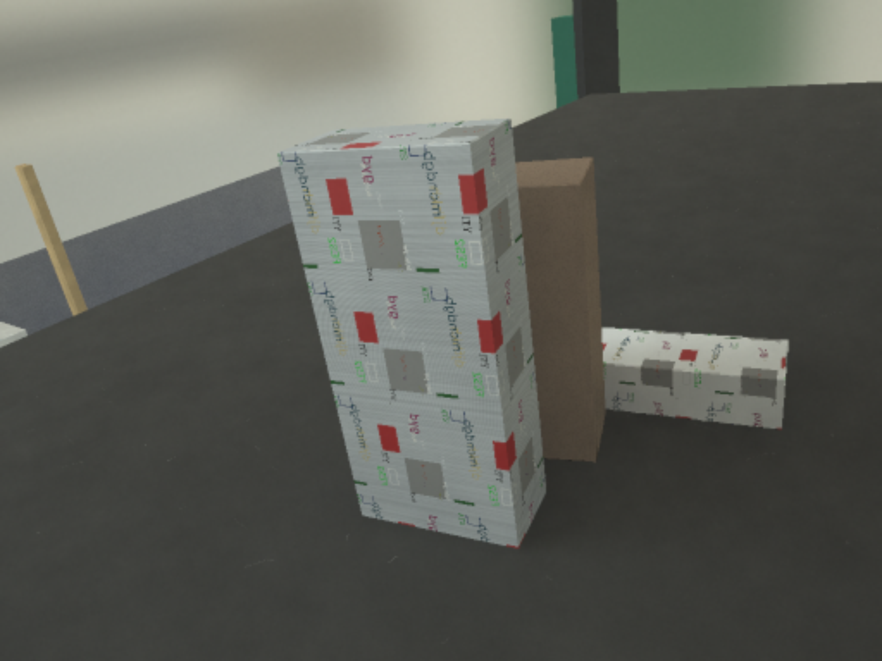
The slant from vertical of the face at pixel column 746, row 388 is 0°.
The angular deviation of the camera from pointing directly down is 65°.
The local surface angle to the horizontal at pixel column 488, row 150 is 90°.
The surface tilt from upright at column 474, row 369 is 0°.
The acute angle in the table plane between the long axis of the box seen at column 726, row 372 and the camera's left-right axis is 25°.
